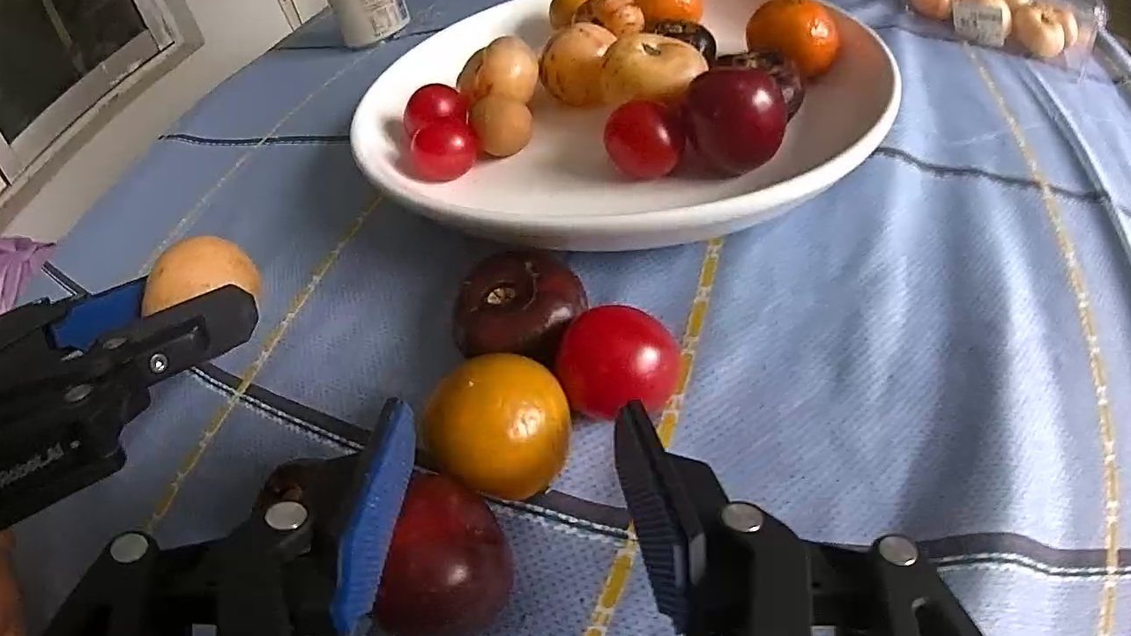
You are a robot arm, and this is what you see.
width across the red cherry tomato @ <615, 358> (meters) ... 0.032
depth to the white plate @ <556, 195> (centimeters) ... 21.0
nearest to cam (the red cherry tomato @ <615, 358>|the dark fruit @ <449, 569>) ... dark fruit
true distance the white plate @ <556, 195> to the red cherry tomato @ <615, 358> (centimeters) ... 9.3
